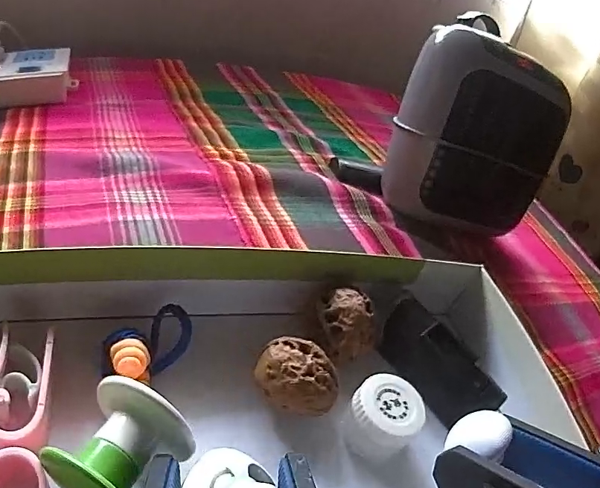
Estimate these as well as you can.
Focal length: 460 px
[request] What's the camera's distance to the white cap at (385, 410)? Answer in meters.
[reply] Roughly 0.148 m from the viewpoint.
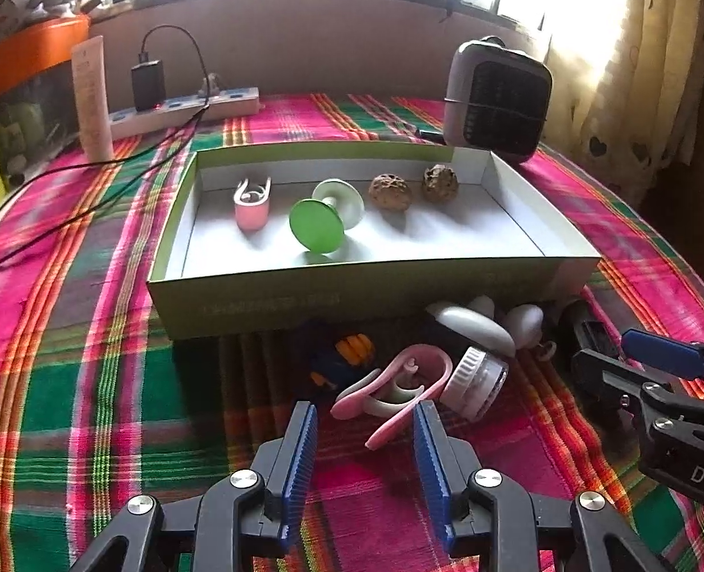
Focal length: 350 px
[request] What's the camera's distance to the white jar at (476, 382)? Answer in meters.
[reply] Roughly 0.123 m from the viewpoint.
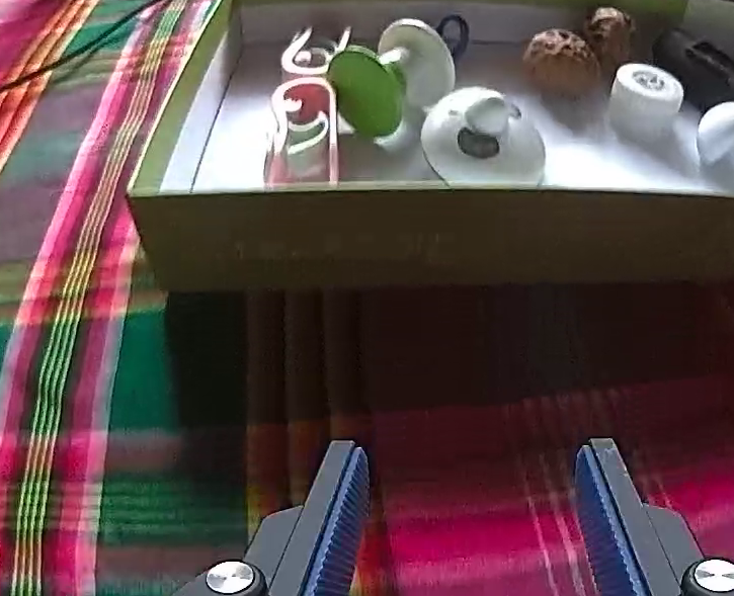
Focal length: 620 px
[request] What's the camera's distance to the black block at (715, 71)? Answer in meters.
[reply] Roughly 0.212 m from the viewpoint.
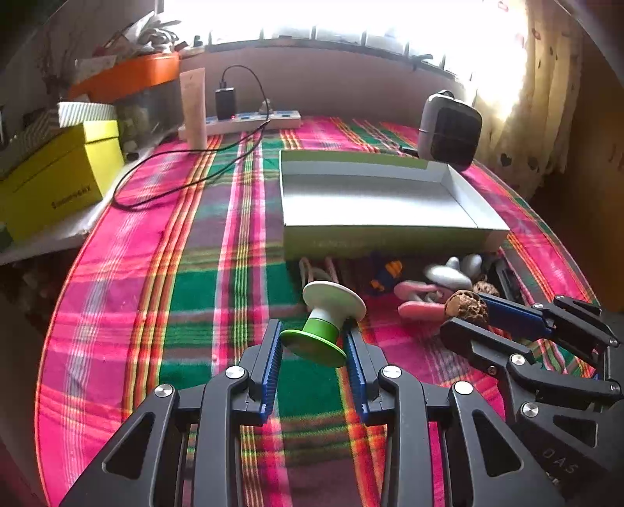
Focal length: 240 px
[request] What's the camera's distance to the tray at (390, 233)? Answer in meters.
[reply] Roughly 0.179 m from the viewpoint.
